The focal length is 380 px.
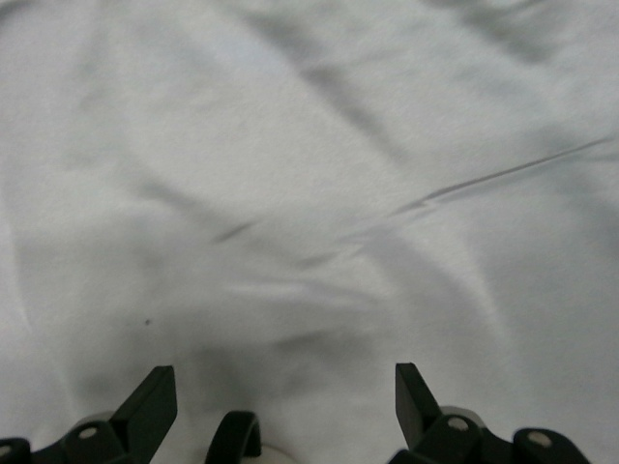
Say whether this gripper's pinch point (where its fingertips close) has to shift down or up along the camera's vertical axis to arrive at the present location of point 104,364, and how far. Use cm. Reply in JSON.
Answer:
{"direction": "down", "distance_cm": 2.2}

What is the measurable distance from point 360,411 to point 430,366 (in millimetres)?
50

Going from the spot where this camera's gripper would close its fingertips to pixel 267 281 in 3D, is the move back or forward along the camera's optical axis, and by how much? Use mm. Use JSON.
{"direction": "forward", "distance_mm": 52}

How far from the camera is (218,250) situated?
0.216 m

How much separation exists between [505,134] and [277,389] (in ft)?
0.633

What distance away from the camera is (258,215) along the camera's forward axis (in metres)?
0.212

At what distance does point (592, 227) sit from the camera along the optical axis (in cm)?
20.0

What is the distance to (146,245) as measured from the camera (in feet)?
0.717

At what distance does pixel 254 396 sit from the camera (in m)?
0.226

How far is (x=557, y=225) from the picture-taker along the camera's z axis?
20.1 centimetres

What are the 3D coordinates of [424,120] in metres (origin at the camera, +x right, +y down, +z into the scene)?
(0.060, -0.060, 0.199)

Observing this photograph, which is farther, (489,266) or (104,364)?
(104,364)

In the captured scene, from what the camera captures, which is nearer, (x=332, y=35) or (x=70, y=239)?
(x=332, y=35)

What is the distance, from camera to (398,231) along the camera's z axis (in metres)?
0.207

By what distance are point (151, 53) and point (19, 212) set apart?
12.3cm

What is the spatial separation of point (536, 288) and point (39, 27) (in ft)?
1.024

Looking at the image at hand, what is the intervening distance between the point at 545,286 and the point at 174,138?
22.3cm

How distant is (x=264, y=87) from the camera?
20.2 cm

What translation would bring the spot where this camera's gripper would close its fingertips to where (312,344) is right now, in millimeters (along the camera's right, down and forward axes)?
(12, 5, 55)

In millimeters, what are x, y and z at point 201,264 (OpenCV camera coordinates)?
(-64, 18, 218)

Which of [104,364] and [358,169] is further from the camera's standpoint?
[104,364]

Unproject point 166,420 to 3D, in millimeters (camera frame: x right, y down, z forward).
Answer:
(-54, 70, 139)

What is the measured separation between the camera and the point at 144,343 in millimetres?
226

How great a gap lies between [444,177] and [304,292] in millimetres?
100

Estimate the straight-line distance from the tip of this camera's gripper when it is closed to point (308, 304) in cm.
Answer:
5.6
